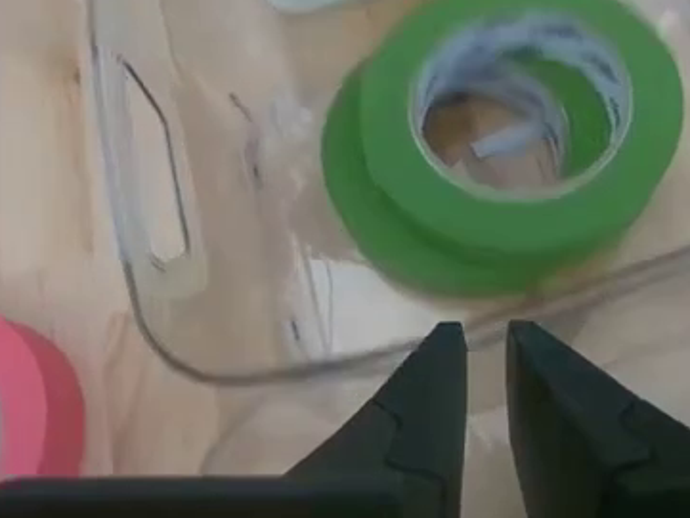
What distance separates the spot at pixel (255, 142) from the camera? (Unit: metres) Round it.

0.31 m or so.

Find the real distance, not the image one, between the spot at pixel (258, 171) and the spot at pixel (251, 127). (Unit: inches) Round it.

Estimated: 1 in.

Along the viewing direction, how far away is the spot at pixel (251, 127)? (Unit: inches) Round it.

I'd estimate 12 in.

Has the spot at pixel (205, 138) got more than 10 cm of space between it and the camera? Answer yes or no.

yes

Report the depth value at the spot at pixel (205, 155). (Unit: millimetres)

About 309 mm.

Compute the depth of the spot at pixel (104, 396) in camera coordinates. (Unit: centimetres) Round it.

The camera is 28 cm from the spot at pixel (104, 396).

